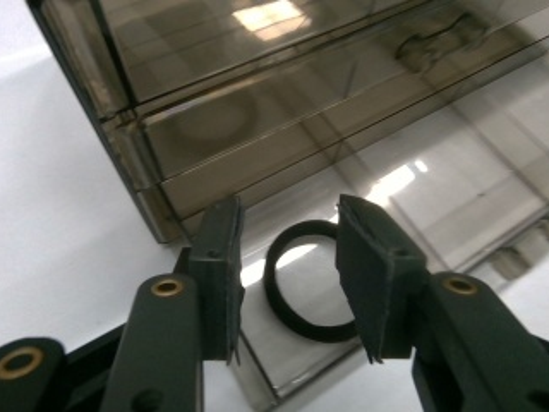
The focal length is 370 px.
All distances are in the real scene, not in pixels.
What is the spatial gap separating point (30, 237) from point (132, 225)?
42 millimetres

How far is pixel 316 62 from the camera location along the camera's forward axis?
0.113m

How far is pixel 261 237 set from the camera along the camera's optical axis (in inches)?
6.02

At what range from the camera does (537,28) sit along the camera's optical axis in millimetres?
186

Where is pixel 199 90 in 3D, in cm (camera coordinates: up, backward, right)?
(3.0, -9.5, -1.9)

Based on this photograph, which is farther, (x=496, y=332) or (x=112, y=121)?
(x=112, y=121)

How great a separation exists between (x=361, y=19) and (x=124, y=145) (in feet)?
0.248

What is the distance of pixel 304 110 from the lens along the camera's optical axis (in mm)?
130

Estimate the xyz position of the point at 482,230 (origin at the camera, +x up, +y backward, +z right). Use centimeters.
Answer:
(-1.0, -16.2, 8.7)

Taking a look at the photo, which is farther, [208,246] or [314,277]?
[314,277]

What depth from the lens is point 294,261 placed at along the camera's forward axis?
14.9cm

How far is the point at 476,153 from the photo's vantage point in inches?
7.10

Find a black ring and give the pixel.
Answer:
(307, 280)

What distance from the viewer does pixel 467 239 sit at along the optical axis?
0.523 ft

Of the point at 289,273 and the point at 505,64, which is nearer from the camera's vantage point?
the point at 289,273

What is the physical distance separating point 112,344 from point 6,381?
17mm

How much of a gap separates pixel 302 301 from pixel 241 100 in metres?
0.078

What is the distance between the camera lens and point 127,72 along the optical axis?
79mm
